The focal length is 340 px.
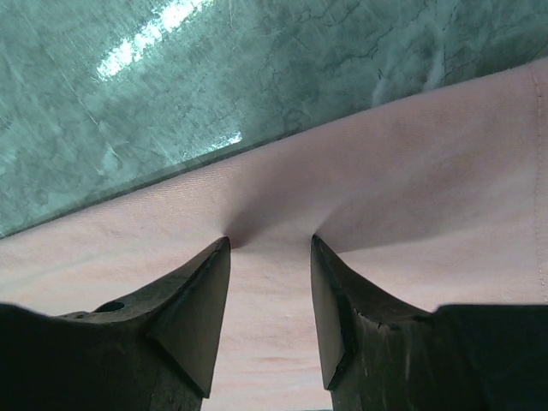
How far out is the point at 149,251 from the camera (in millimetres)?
170

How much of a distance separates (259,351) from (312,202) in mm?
133

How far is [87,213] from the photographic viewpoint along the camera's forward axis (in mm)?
158

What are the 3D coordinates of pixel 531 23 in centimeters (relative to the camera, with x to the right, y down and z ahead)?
(6.5, -4.6, 8.6)

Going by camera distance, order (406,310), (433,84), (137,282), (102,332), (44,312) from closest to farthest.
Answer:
(102,332) < (406,310) < (433,84) < (137,282) < (44,312)

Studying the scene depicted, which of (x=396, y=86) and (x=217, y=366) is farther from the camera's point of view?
(x=217, y=366)

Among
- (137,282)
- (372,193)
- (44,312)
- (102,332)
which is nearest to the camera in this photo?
(102,332)

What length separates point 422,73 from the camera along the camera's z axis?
0.10m

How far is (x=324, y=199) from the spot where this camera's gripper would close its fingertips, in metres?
0.04

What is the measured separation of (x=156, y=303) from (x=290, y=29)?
3.21 inches

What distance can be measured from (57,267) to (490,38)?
0.23 meters

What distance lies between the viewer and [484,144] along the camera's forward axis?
0.11 m

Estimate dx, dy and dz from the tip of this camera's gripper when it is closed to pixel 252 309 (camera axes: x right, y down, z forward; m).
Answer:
(-0.011, 0.042, 0.042)

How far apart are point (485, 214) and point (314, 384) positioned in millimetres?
179

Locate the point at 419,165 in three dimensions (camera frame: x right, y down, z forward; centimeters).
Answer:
(4.8, -1.3, 11.6)

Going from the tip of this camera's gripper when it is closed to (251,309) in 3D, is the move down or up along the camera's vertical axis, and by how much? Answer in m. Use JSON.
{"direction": "down", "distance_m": 0.042}

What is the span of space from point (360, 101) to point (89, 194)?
4.90 inches

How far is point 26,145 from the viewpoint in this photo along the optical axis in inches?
5.46

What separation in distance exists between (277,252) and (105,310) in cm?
9.1

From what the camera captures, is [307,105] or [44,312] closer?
[307,105]

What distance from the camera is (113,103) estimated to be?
120mm

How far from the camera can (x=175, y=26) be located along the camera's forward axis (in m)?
0.10

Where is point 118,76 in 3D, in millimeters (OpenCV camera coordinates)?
(-55, -43, 113)

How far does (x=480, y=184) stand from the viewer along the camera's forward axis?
116mm

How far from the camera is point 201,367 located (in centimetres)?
9.9

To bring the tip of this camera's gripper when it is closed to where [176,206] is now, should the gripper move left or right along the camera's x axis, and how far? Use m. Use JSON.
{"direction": "left", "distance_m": 0.040}

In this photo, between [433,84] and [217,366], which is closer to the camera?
[433,84]
